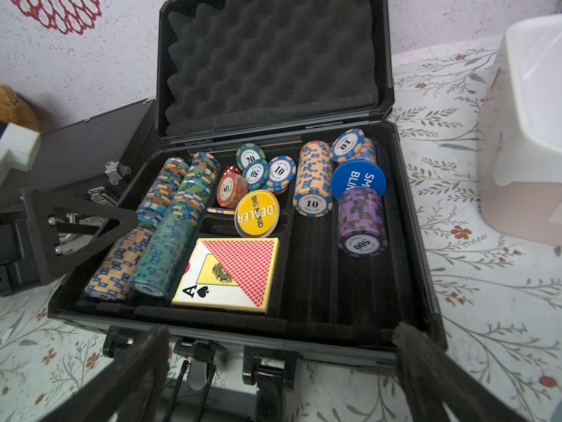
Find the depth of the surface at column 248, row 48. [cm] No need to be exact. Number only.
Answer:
32
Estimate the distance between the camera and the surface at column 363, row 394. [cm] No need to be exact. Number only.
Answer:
16
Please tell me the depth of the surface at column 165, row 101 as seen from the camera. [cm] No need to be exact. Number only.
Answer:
34
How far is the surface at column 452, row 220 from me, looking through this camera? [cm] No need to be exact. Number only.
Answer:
22
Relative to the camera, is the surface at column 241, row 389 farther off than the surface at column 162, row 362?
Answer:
yes
